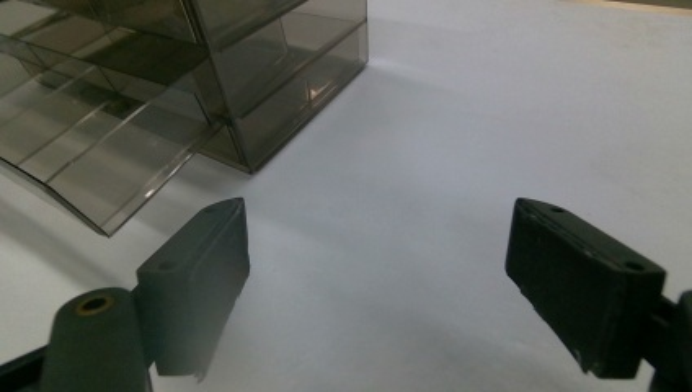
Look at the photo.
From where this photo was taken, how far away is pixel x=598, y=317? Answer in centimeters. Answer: 6.6 cm
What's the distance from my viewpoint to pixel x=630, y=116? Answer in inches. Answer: 7.9 in
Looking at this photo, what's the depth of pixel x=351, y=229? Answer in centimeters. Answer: 16.5 cm
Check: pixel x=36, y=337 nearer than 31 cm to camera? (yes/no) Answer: Yes
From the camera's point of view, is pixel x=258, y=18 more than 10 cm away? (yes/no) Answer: Yes
